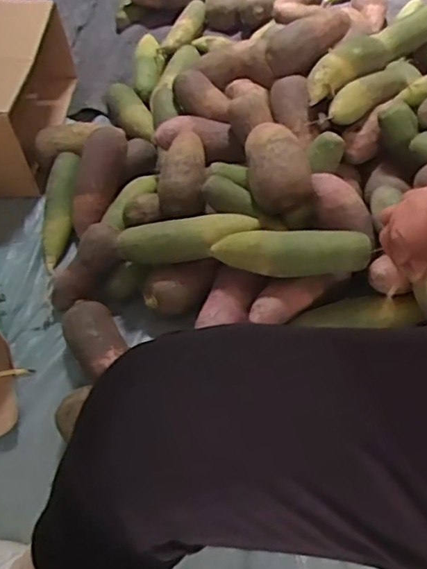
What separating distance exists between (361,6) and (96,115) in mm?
629

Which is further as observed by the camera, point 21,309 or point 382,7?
point 382,7

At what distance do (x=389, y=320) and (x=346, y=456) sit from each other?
45.5 cm

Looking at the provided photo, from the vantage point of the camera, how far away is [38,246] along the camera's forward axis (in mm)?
893

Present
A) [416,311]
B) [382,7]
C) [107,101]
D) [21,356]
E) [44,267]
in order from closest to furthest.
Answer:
[416,311] → [21,356] → [44,267] → [107,101] → [382,7]

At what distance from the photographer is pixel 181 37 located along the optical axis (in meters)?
1.22

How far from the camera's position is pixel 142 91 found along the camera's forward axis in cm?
112.9

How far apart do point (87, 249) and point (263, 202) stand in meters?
0.26

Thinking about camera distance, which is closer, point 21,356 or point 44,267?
point 21,356

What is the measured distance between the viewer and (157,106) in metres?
1.06

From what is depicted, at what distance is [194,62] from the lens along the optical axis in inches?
43.17

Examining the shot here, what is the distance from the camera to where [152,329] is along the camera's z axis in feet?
2.58

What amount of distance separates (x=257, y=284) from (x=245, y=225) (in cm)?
8.2

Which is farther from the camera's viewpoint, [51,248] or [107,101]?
[107,101]

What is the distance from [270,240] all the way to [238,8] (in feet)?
2.45

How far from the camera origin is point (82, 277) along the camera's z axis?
0.78 m

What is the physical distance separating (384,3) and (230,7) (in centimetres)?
34.9

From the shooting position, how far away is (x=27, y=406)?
730mm

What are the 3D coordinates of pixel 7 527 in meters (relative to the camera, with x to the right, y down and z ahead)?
(-0.239, 0.283, 0.639)

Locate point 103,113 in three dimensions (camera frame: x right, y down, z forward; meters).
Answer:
(-0.223, -0.345, 1.131)

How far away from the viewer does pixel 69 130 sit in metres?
0.99

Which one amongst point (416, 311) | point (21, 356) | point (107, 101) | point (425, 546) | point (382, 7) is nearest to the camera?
point (425, 546)

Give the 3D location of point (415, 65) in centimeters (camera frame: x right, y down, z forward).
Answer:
(39.5, -42.7, 108.8)
